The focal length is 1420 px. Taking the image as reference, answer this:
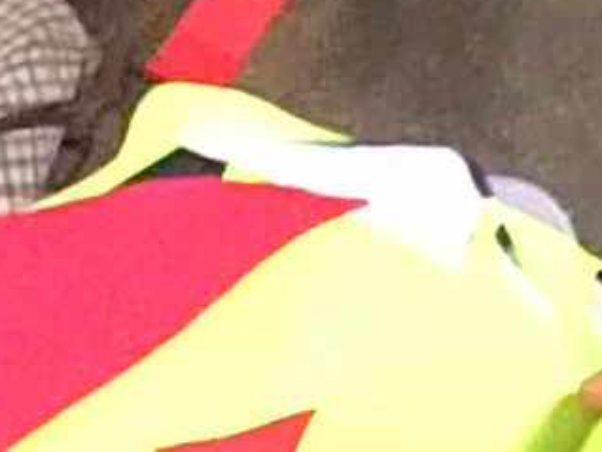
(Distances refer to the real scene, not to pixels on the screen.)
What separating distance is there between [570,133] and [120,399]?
0.591 m

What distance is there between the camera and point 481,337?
60.3 centimetres

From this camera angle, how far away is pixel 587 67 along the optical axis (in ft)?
3.702

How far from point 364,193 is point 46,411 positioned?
166 mm

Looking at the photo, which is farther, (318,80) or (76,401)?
(318,80)

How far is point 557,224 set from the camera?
2.279 feet

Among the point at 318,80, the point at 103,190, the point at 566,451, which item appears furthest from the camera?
the point at 318,80

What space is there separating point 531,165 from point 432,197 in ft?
1.436

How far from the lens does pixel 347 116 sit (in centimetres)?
108.9

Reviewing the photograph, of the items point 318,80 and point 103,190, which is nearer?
point 103,190

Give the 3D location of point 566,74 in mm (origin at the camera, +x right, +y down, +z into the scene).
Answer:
(213, -121, 1123)

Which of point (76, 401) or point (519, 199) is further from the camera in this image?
point (519, 199)

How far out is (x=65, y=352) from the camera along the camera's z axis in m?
0.604

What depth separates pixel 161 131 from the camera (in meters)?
0.678

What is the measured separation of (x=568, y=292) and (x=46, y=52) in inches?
21.63

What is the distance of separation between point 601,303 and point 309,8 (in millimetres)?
536

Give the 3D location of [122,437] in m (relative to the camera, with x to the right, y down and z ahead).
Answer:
(-0.072, 0.085, 0.582)

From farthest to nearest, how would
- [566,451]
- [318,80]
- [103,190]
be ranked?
1. [318,80]
2. [103,190]
3. [566,451]

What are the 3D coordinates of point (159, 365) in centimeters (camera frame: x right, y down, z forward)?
(-5.8, 5.7, 59.5)

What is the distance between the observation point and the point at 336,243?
614 mm

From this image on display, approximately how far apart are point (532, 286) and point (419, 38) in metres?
0.530

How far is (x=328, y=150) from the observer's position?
2.230 feet

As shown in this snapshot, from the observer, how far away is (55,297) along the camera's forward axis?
61.6cm
